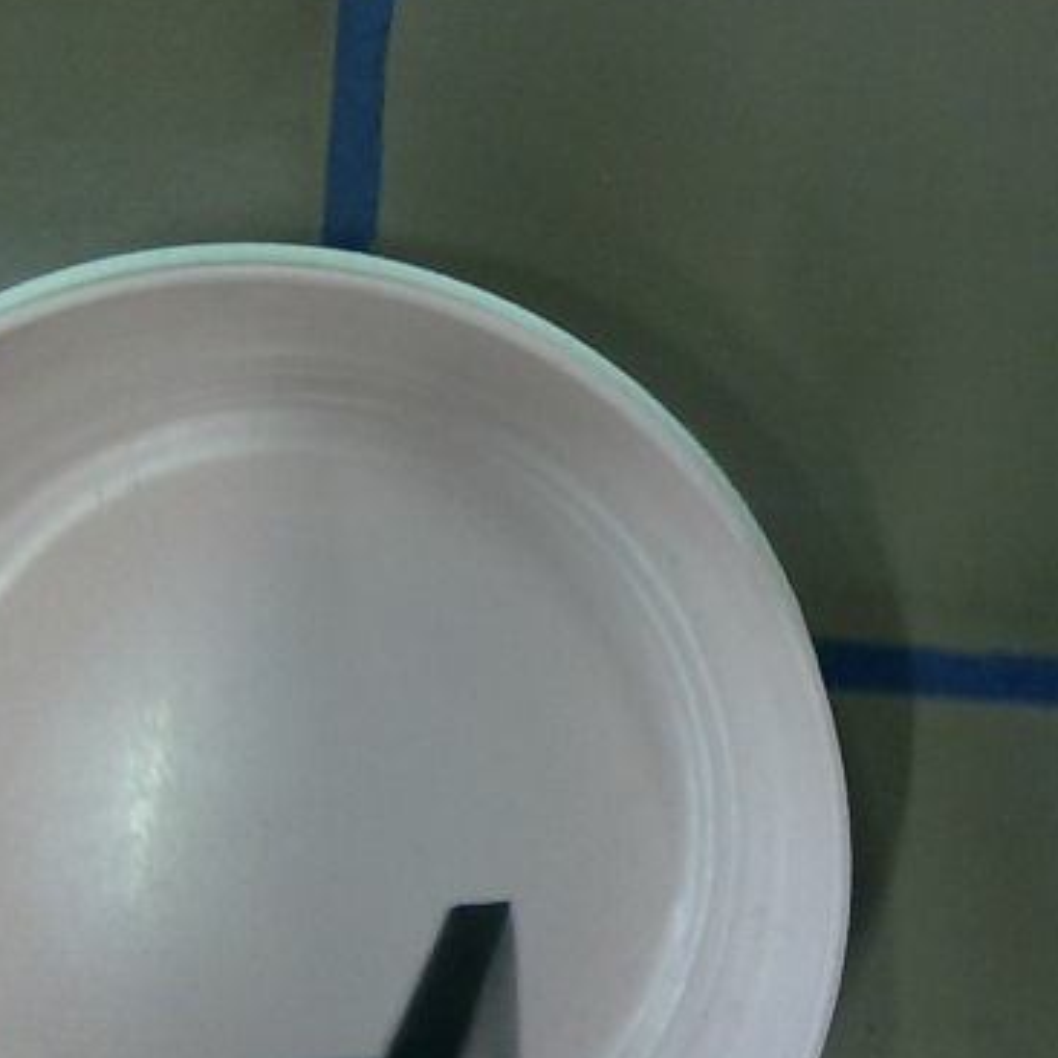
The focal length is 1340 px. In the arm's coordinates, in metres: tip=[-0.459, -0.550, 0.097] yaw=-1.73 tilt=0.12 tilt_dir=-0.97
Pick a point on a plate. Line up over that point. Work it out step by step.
Plate: at (261, 605)
Spot straight below the gripper: (745, 764)
Gap right in the picture ~ -0.089 m
Gap up in the picture ~ 0.032 m
Picture right, in the arm's axes = (cos(yaw), sin(yaw)) = (cos(-1.73), sin(-1.73)) = (-0.159, -0.987)
Picture up, in the arm's axes = (-sin(yaw), cos(yaw)) = (0.987, -0.159)
Move = gap right * picture right + gap up * picture up = -0.089 * (-0.159, -0.987) + 0.032 * (0.987, -0.159) = (0.046, 0.083) m
Goal = tip + move = (-0.459, -0.550) + (0.046, 0.083) = (-0.413, -0.467) m
Length of the move = sqrt(0.046**2 + 0.083**2) = 0.095 m
Lined up before the move (within 0.02 m)? 0.095 >= 0.02, so no
